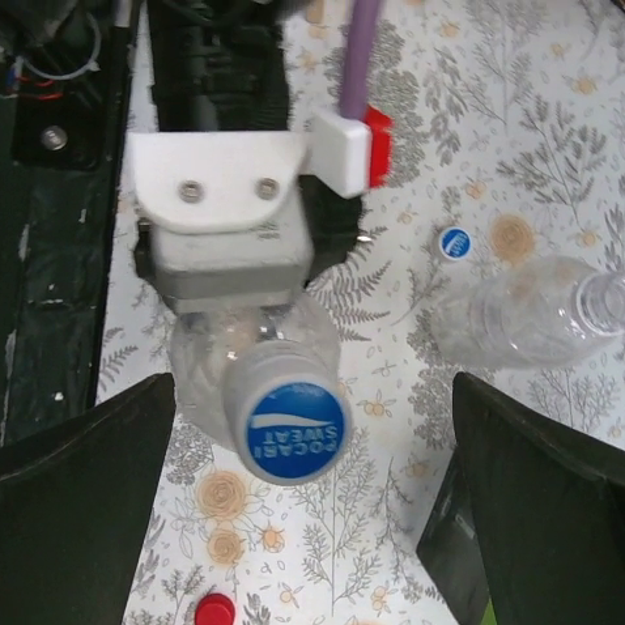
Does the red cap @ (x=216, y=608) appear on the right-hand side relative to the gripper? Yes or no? no
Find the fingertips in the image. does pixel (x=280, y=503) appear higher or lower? lower
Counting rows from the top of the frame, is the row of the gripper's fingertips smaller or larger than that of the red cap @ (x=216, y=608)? smaller
